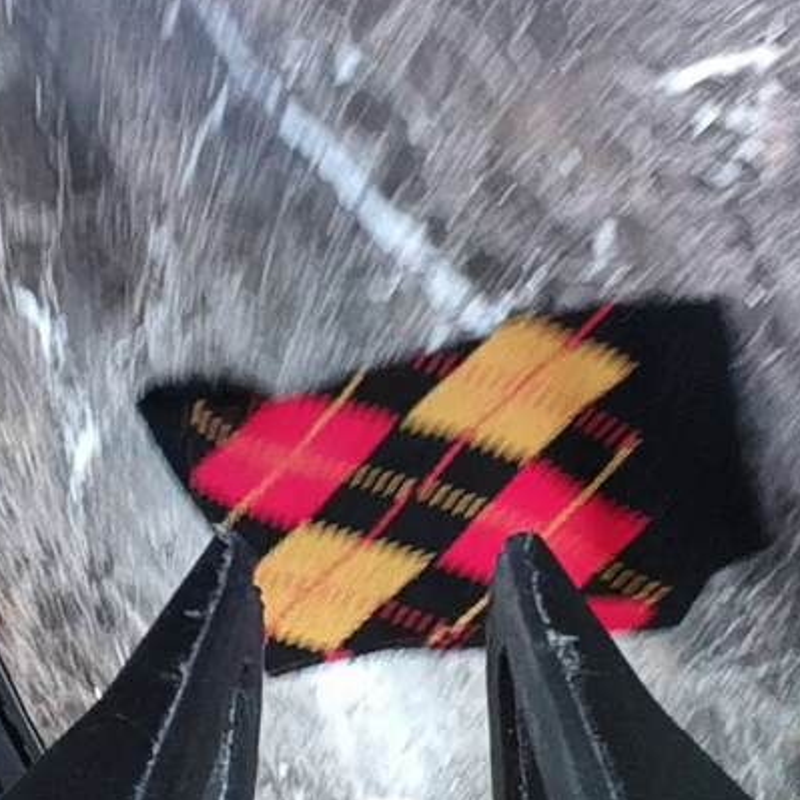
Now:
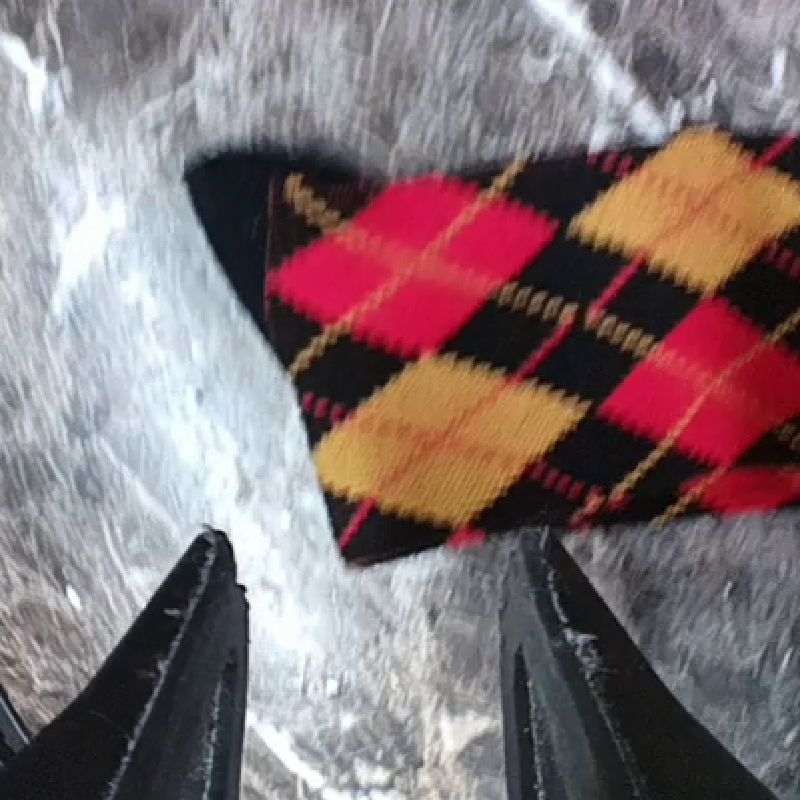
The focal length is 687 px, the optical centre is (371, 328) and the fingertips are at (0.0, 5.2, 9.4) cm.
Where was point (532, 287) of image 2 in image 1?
[380, 468]
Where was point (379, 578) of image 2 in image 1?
[305, 687]
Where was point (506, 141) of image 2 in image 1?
[364, 351]
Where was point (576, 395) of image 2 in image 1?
[419, 550]
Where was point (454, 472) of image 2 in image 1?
[324, 609]
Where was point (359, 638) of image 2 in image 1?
[299, 733]
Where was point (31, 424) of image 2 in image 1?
[63, 571]
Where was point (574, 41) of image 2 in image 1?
[411, 259]
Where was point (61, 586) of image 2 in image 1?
[90, 687]
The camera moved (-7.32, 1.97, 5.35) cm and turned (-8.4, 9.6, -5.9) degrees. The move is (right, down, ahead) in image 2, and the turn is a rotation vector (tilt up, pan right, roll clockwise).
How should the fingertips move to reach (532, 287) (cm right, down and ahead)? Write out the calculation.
Same point in image 1: (380, 468)
Lens distortion: small
Corrected for the turn = (380, 468) rotated by (8.4, -9.6, 5.9) degrees = (256, 361)
Disparity in x = 256 - 532 = -276 px
Pixels from centre = 256 - 371 = -115 px
Depth = (focal length · move right - pixels from centre · move ahead) / disparity = (687 · (-7.32) - (-115) · 5.35) / (-276) = (-5028.84 - (-615.25)) / (-276) = -4413.59 / (-276) = 16.0 cm
Right of the camera = (x - centre x) · depth / focal length = (532 - 371) · 16.0 / 687 = 3.7 cm
Down from the camera = (y - centre y) · depth / focal length = (287 - 328) · 16.0 / 687 = -1.0 cm
Offset = (right, down, depth) - fingertips = (3.7, -1.0, 16.0) - (0.0, 5.2, 9.4) = (3.7, -6.2, 6.6) cm
Between the fingers? no
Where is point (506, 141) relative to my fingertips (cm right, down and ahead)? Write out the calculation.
Same point in image 1: (364, 351)
Lens distortion: small
Corrected for the turn = (364, 351) rotated by (8.4, -9.6, 5.9) degrees = (250, 243)
Disparity in x = 250 - 506 = -256 px
Pixels from centre = 250 - 371 = -121 px
Depth = (focal length · move right - pixels from centre · move ahead) / disparity = (687 · (-7.32) - (-121) · 5.35) / (-256) = (-5028.84 - (-647.35)) / (-256) = -4381.49 / (-256) = 17.1 cm
Right of the camera ≈ 3.5 cm
Down from the camera ≈ -4.8 cm
Offset = (right, down, depth) - fingertips = (3.5, -4.8, 17.1) - (0.0, 5.2, 9.4) = (3.5, -10.0, 7.7) cm
Between the fingers? no
